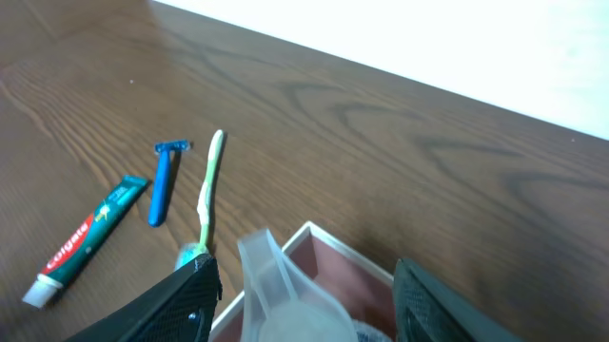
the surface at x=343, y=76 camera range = 0.437 metres
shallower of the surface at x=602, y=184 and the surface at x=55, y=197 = The surface at x=602, y=184
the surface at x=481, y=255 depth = 0.261 metres
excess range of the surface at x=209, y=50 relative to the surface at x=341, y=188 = 0.205 metres
